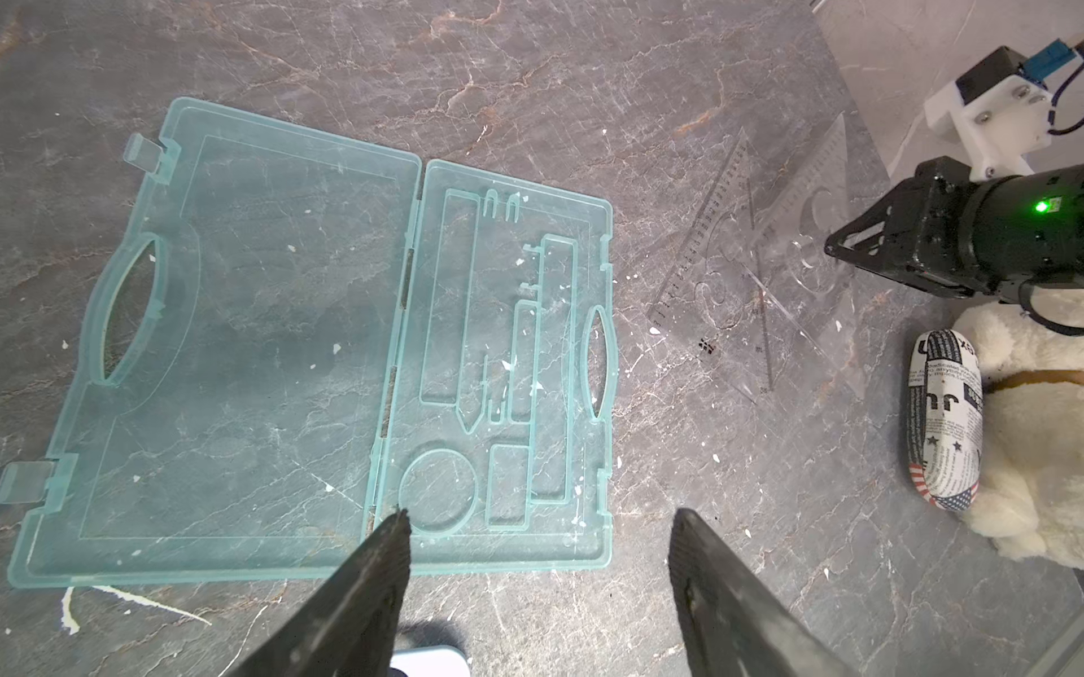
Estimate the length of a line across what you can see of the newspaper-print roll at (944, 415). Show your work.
Actual size ≈ 15.6 cm
Endpoints: (944, 329), (944, 508)
Apparent size = 508 - 329 = 179 px
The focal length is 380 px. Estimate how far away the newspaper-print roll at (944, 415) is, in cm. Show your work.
Depth = focal length × actual size / apparent size = 380 × 15.6 / 179 = 33.1 cm
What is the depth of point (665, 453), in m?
0.290
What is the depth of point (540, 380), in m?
0.276
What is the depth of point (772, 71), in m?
0.441
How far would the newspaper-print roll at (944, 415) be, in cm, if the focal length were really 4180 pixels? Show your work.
Depth = focal length × actual size / apparent size = 4180 × 15.6 / 179 = 364.3 cm
